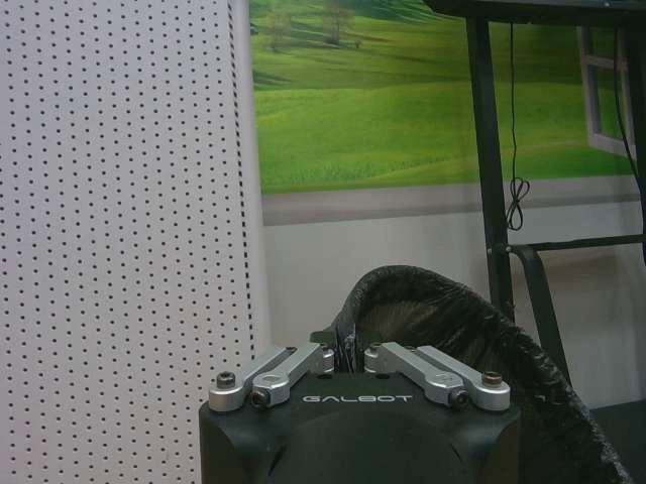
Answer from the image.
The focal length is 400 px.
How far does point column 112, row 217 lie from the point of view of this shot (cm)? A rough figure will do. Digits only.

51

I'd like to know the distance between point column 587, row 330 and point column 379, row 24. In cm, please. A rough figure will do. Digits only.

111

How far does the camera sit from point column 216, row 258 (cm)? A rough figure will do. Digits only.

53

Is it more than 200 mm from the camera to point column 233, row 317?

yes

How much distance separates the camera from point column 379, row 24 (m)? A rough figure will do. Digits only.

1.14

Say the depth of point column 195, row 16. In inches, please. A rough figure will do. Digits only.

21

